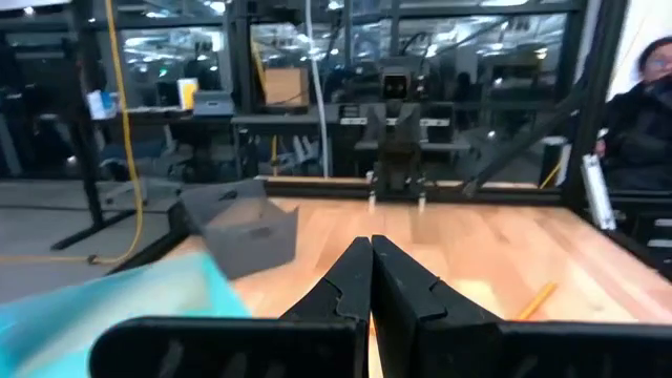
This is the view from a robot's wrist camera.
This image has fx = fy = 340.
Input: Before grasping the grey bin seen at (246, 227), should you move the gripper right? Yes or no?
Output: No
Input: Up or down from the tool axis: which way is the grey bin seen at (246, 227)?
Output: Move the gripper down.
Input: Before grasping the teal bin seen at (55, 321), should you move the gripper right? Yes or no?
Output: No
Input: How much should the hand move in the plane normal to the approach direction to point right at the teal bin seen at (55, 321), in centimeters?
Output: It's 29.0 centimeters left and 17.7 centimeters down in the gripper's frame.
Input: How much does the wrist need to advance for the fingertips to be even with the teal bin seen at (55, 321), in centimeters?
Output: Estimated 17.0 centimeters.
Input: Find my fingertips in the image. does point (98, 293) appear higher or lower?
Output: Point (98, 293) is lower in the image.
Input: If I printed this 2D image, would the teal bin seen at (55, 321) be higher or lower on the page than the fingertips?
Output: In the 2D image, the teal bin seen at (55, 321) appears lower than the fingertips.
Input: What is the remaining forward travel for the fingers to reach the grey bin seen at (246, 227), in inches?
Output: About 12.1 inches.
